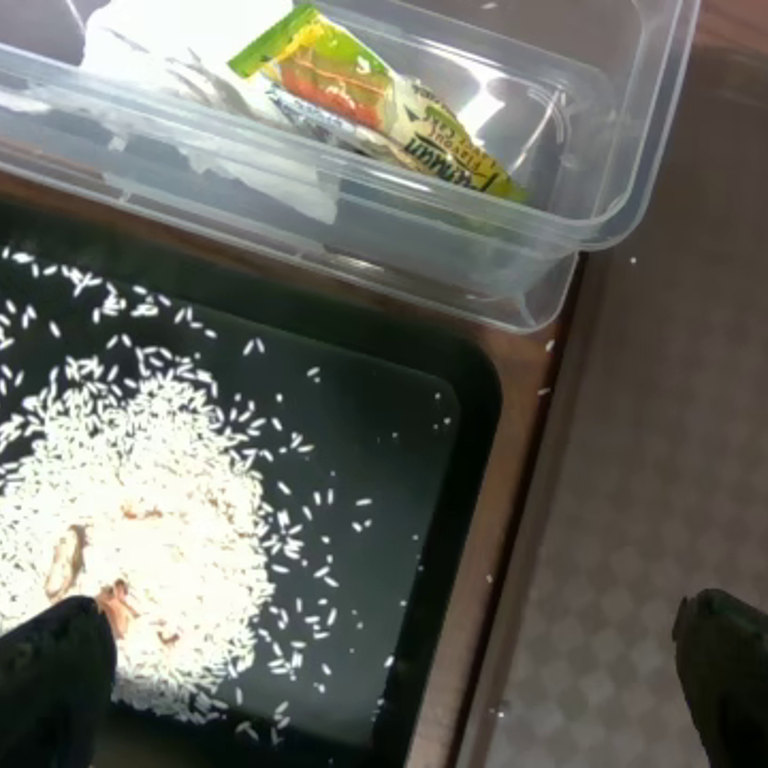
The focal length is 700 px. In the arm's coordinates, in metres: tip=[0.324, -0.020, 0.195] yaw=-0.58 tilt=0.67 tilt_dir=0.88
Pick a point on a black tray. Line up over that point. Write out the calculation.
Black tray: at (406, 382)
Where the gripper would land: (346, 561)
Error right in the picture ~ 0.025 m
Error up in the picture ~ 0.077 m
Picture right, in the arm's axes = (cos(yaw), sin(yaw)) = (cos(-0.58), sin(-0.58)) = (0.836, -0.548)
Picture up, in the arm's axes = (-sin(yaw), cos(yaw)) = (0.548, 0.836)
Move = error right * picture right + error up * picture up = 0.025 * (0.836, -0.548) + 0.077 * (0.548, 0.836) = (0.063, 0.051) m
Goal = tip + move = (0.324, -0.020) + (0.063, 0.051) = (0.387, 0.031) m
Distance to move = sqrt(0.063**2 + 0.051**2) = 0.081 m
Already lined up (within 0.02 m)? 0.081 >= 0.02, so no
